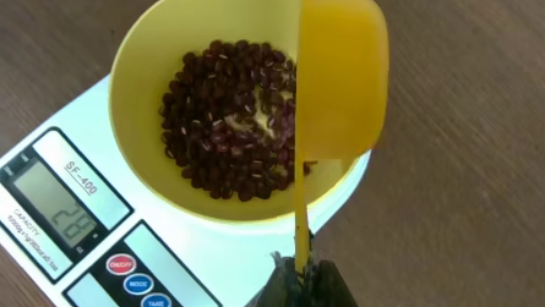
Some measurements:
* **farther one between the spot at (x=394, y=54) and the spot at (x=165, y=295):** The spot at (x=394, y=54).
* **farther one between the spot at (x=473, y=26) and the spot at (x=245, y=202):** The spot at (x=473, y=26).
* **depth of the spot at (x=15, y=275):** 24.0 centimetres.
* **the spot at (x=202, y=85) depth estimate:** 22.1 centimetres.
